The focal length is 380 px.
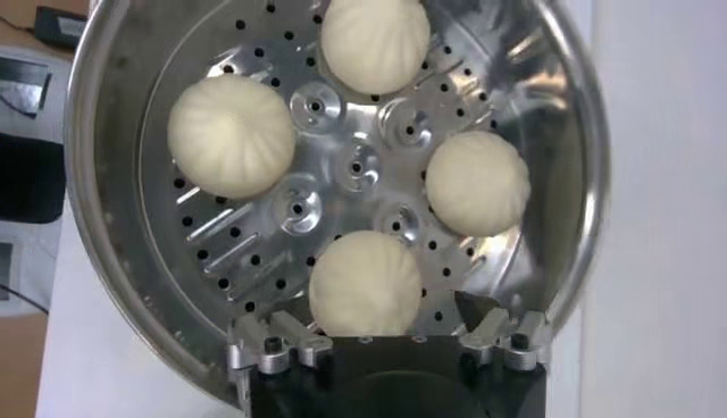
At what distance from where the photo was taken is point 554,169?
24.8cm

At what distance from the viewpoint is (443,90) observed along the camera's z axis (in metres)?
0.28

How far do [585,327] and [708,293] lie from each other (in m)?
0.20

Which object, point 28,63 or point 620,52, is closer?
point 620,52

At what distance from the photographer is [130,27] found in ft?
0.62

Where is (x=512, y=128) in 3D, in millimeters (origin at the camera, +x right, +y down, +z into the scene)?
(108, -63, 279)

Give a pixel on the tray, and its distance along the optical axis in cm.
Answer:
(352, 170), 26.6 cm

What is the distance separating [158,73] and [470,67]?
214 mm

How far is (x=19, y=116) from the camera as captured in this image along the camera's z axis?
2.684 ft

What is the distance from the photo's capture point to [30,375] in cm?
98.6

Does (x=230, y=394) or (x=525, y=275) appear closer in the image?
(x=230, y=394)

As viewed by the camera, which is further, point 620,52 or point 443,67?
point 620,52

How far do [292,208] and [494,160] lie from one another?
13.7cm

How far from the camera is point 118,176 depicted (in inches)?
7.74

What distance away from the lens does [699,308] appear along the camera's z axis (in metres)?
0.51

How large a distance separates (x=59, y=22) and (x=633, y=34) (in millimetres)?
1303

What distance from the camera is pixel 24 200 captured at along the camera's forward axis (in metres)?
0.75

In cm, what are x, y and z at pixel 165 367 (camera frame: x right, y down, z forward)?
(-19.7, 15.0, 36.4)
